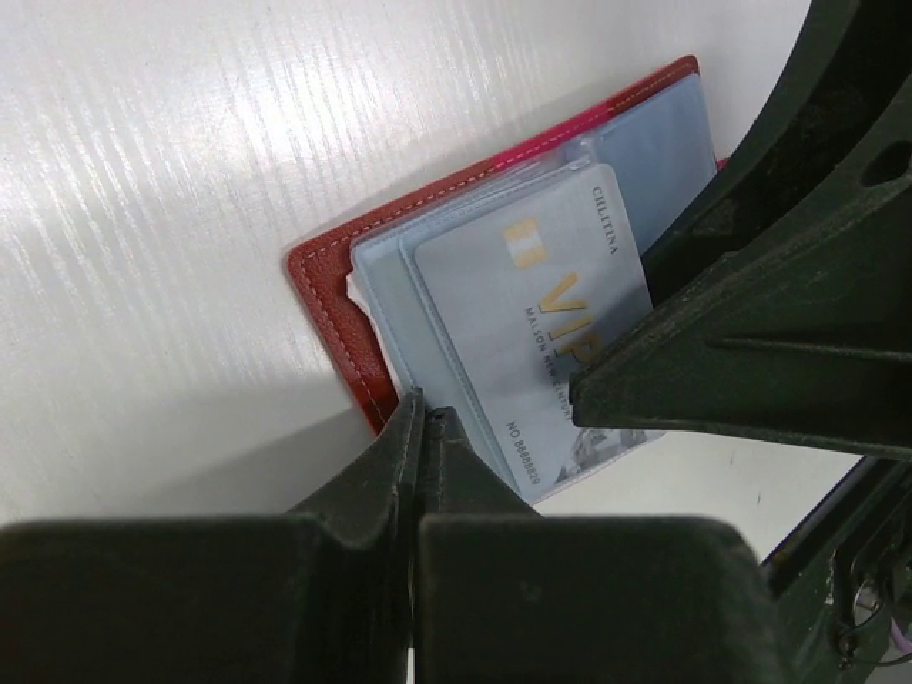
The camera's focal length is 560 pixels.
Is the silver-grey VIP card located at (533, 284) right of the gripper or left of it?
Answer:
right
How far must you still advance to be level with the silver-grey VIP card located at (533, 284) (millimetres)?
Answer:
about 23 millimetres
